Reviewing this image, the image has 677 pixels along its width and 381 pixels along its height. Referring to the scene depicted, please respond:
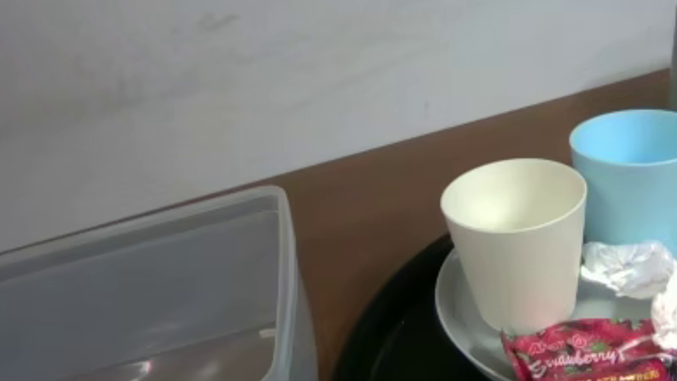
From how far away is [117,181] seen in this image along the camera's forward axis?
0.626 metres

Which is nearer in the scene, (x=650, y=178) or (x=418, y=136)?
(x=650, y=178)

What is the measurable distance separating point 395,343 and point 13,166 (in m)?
0.463

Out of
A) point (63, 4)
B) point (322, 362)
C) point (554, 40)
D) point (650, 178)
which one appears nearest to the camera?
point (650, 178)

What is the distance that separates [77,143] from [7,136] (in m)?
0.063

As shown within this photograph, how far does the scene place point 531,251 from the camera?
10.64 inches

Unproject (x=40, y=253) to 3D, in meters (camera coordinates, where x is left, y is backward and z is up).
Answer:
(0.186, -0.374, -0.040)

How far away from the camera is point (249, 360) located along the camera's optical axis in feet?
1.227

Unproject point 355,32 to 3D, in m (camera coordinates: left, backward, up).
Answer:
(-0.019, -0.582, 0.160)

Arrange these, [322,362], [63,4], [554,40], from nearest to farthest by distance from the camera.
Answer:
[322,362] → [63,4] → [554,40]

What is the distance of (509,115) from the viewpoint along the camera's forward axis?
62.7 cm

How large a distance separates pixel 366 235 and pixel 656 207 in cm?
23.8

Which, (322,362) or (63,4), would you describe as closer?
(322,362)

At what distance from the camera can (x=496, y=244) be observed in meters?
0.273

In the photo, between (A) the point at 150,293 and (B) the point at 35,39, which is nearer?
(A) the point at 150,293

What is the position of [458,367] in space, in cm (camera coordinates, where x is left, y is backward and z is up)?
(-6.9, -31.4, -10.2)

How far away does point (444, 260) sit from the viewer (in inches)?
14.34

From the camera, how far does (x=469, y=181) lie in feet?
1.032

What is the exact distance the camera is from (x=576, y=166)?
32.0cm

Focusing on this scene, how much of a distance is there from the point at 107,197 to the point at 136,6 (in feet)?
0.672

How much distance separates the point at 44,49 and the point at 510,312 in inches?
19.49

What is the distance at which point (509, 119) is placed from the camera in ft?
2.026
